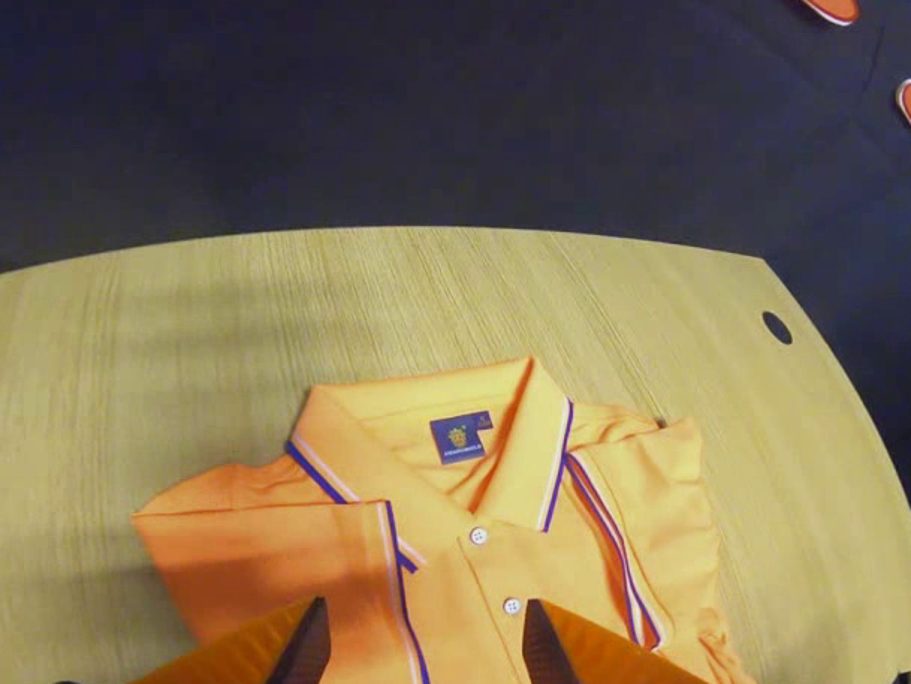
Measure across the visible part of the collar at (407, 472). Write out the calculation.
Physical size ≈ 14.3 cm
Endpoints: (319, 484), (564, 451)
Size in the image = √((564 - 319)² + (484 - 451)²) = 247 px
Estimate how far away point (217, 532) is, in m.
0.219
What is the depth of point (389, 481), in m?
0.252
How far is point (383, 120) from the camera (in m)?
0.244
